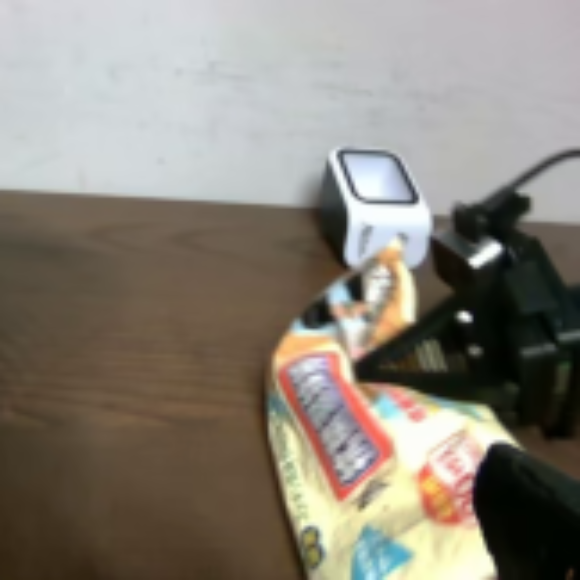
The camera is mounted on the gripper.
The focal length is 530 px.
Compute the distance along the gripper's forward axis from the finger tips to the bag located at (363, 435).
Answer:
roughly 4.9 inches
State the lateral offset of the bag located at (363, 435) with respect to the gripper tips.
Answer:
right 2.7 inches
